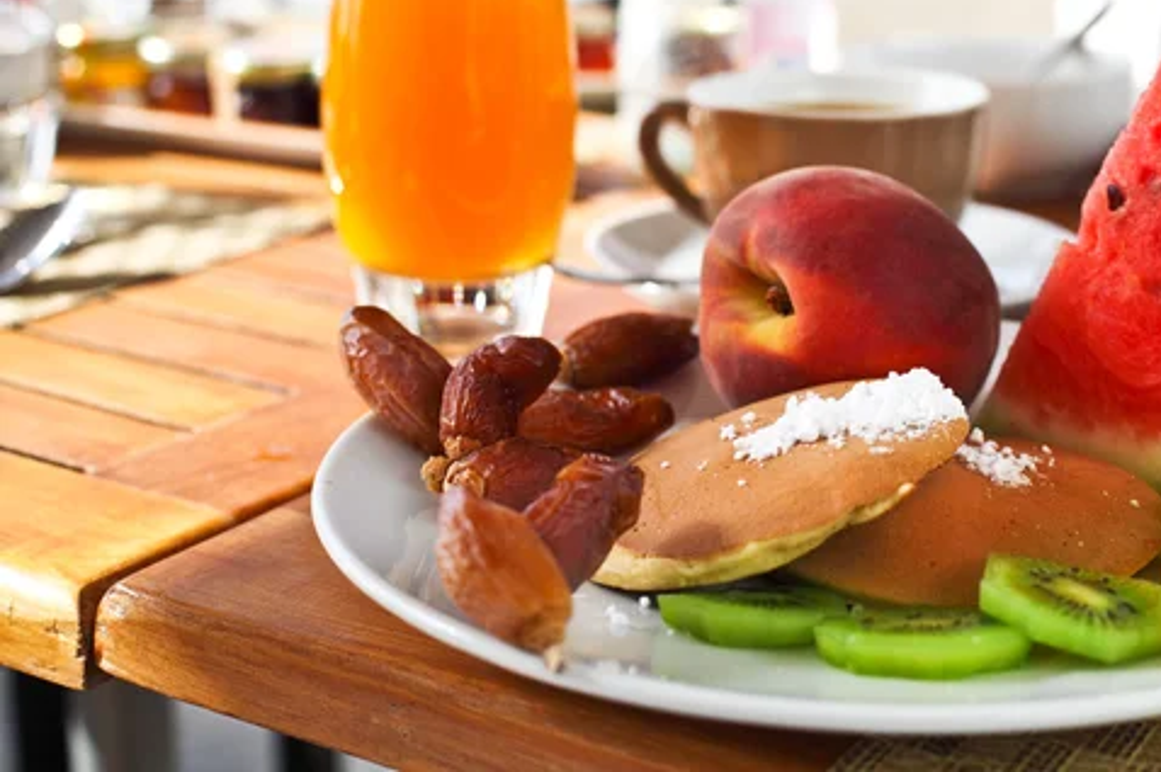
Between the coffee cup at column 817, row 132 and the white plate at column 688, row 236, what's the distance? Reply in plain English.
Straight-line distance, the coffee cup at column 817, row 132 to the white plate at column 688, row 236: 0.076 meters.
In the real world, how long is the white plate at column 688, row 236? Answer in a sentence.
Judging from the image, the white plate at column 688, row 236 is about 0.155 meters long.
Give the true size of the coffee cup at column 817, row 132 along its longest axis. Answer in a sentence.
From one end to the other, the coffee cup at column 817, row 132 is roughly 0.104 meters.
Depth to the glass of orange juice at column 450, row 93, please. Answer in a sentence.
The scene depth at the glass of orange juice at column 450, row 93 is 0.757 meters.
